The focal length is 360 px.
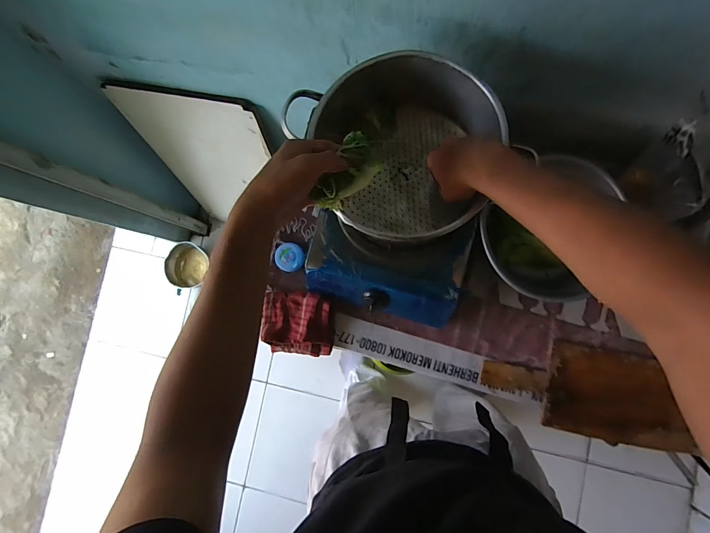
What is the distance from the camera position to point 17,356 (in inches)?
60.20

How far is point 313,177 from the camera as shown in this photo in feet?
1.180

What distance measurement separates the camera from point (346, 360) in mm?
1326

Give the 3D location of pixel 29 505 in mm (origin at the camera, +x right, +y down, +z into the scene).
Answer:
(-1409, 1036, 1558)

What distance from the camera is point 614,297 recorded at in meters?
0.286

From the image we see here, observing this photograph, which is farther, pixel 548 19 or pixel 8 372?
pixel 8 372

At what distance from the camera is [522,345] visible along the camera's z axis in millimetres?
677

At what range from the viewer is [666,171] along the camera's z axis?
59.0 cm

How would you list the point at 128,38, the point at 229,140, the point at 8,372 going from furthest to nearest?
the point at 8,372
the point at 229,140
the point at 128,38

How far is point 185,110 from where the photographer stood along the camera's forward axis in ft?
2.816

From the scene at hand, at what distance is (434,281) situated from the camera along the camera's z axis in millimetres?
614

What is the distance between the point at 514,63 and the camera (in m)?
0.553

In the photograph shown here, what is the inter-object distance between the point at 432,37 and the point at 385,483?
0.581m

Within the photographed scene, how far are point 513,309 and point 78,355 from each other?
1726 millimetres

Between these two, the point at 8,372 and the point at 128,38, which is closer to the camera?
the point at 128,38

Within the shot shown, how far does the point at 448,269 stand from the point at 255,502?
4.319ft

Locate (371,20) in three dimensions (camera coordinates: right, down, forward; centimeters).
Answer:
(2.4, -35.2, 51.5)

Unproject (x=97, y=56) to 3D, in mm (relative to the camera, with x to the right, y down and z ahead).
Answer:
(-532, -434, 744)

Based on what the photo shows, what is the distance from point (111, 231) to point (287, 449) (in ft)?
3.737

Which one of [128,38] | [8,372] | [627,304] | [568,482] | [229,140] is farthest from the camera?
[8,372]

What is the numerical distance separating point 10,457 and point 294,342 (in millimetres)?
1693

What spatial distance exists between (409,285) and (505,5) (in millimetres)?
413

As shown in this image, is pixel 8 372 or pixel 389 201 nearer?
pixel 389 201
